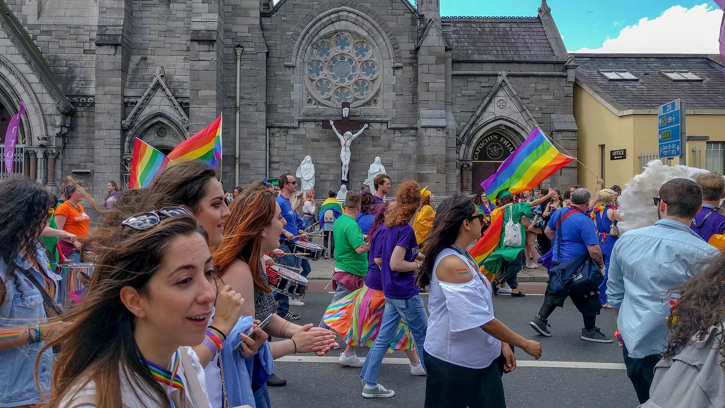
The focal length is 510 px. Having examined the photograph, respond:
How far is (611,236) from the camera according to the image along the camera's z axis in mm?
8055

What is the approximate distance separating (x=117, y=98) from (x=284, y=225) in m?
11.8

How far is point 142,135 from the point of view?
53.8 ft

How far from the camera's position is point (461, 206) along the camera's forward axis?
3.26m

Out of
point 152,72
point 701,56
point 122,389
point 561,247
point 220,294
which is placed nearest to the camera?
point 122,389

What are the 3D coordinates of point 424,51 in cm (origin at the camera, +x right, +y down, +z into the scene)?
(203, -499, 1675)

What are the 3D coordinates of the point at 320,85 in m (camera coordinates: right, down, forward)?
(-1.45, -4.11, 17.75)

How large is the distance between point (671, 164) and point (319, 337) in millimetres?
15287

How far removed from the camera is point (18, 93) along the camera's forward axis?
1555 centimetres

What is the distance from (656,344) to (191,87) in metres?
15.1

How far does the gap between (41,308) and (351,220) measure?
4130mm

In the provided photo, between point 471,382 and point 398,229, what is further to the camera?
point 398,229

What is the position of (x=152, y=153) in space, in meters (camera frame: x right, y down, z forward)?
(-2.45, -0.58, 5.96)

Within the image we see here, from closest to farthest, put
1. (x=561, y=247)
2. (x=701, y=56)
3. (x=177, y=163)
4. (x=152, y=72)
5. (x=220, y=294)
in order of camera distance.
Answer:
1. (x=220, y=294)
2. (x=177, y=163)
3. (x=561, y=247)
4. (x=152, y=72)
5. (x=701, y=56)

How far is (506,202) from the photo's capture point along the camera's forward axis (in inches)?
402

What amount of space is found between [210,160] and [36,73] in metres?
12.3

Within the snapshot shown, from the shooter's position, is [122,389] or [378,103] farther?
[378,103]

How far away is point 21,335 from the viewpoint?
227 cm

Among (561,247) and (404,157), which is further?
(404,157)

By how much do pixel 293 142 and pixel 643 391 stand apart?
1495 centimetres

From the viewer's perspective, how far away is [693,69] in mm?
19703

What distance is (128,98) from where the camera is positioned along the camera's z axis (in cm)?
1633

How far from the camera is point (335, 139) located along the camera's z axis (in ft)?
56.9
